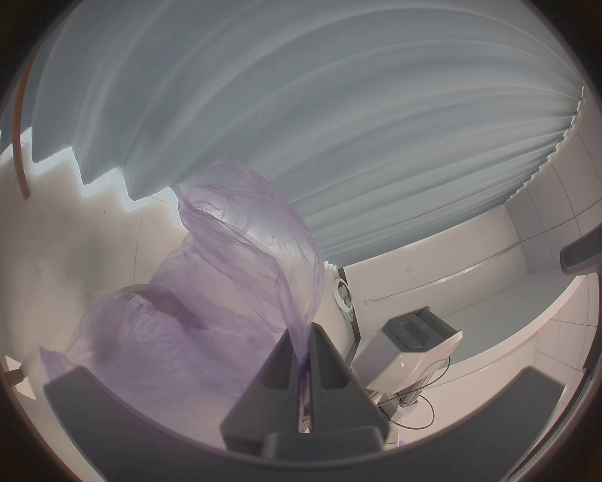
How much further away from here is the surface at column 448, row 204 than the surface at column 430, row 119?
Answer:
~548 mm
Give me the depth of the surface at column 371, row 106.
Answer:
~272 mm
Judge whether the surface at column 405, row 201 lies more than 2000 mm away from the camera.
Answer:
no
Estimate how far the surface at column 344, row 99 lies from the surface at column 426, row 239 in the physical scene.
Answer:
~2041 mm
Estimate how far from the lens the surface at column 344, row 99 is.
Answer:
~271 mm
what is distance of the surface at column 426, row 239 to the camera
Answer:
~1681 mm
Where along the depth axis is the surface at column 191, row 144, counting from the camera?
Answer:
~327 mm
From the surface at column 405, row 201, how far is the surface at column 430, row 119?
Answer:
~487 mm
